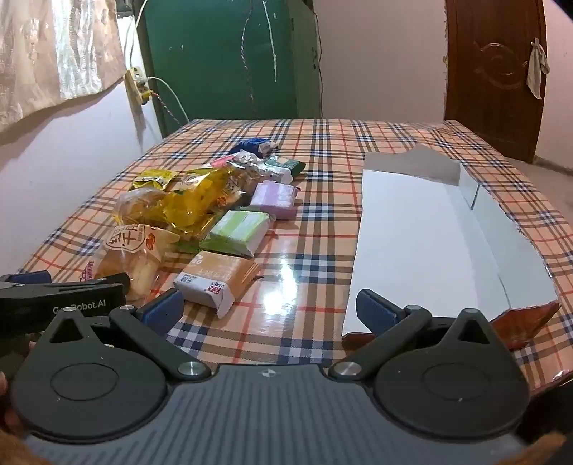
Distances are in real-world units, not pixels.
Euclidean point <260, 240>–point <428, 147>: 31.0 centimeters.
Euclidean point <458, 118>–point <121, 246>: 193.9 centimeters.
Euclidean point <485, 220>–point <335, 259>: 21.0 centimeters.
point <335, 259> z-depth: 25.7 centimeters.
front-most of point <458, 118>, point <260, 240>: Point <260, 240>.
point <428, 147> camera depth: 36.2 centimeters.
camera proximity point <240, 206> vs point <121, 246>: Point <121, 246>.
